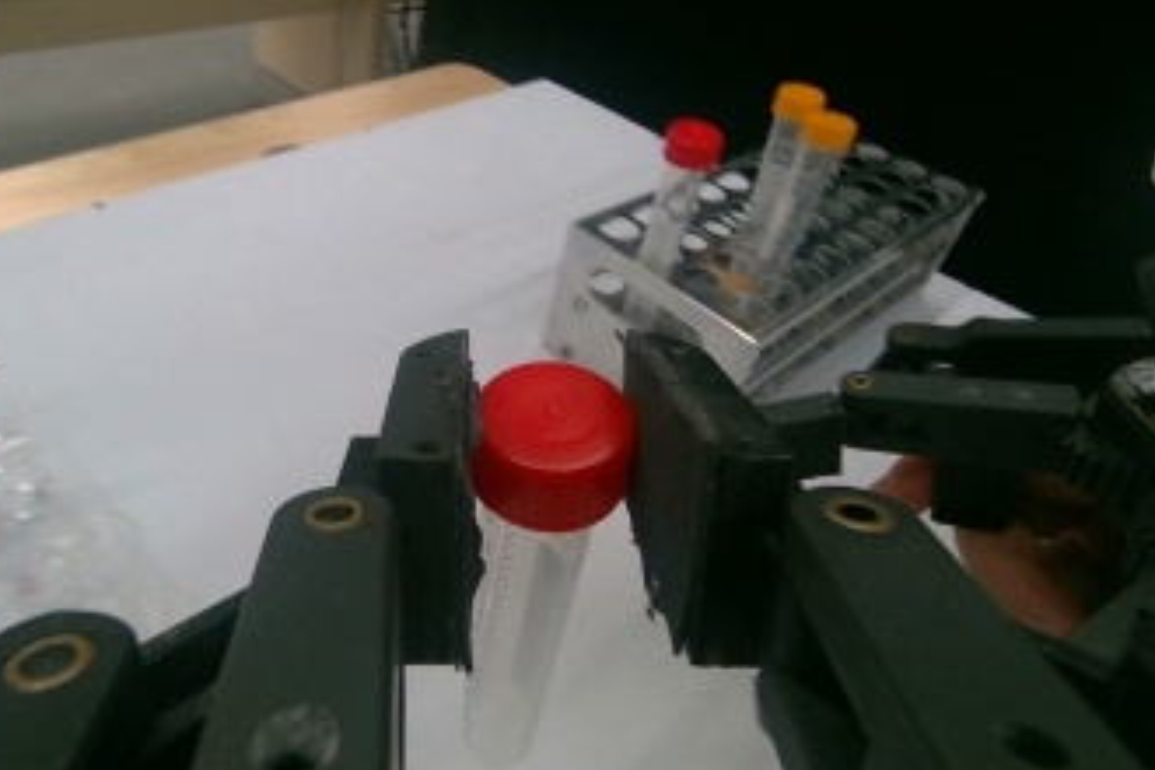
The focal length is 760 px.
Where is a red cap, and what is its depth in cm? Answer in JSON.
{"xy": [554, 453], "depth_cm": 9.3}
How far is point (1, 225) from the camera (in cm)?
44.5
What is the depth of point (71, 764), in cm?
4.9
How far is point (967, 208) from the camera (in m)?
0.42
